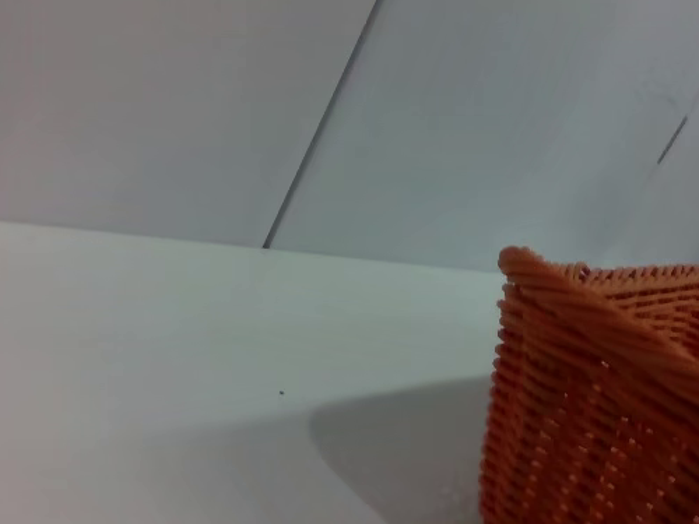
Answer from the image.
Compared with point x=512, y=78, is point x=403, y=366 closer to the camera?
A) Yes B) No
A
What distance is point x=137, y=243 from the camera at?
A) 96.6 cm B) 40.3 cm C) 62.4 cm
B
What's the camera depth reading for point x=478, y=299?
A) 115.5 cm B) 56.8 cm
B
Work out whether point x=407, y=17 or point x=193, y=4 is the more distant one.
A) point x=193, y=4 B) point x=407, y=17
B
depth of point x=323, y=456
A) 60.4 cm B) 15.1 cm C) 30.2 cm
C
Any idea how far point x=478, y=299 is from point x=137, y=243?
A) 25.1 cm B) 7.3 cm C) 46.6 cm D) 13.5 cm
A
